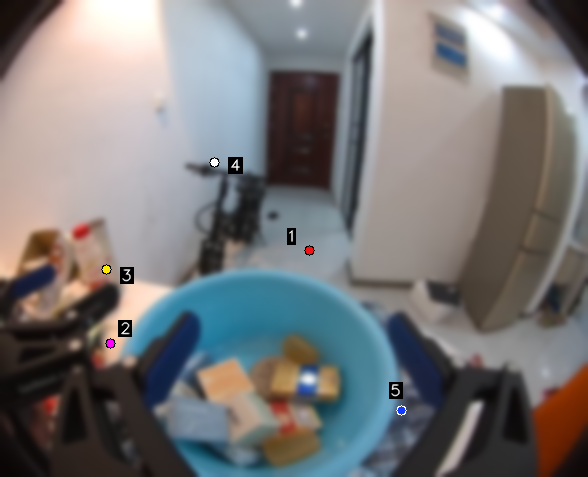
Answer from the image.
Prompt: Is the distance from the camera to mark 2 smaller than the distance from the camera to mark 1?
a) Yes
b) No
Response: a) Yes

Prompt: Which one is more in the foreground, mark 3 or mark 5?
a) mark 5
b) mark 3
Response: a) mark 5

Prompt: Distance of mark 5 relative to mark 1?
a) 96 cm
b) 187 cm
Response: b) 187 cm

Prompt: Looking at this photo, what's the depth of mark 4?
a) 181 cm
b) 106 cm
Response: a) 181 cm

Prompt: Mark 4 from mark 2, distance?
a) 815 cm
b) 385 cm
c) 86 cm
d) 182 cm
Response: d) 182 cm

